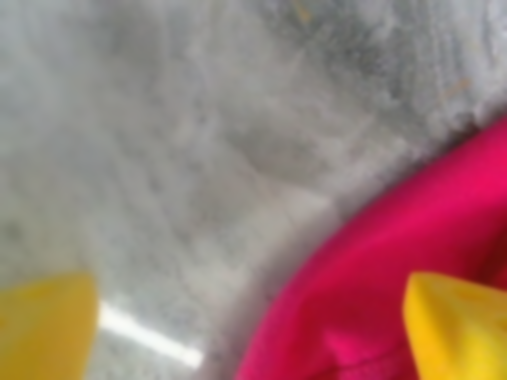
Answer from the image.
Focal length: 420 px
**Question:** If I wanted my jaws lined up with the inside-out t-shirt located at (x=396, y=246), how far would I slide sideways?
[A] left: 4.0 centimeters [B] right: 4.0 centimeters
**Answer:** [B]

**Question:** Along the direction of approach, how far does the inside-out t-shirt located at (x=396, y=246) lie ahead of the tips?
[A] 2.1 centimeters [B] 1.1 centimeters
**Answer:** [A]

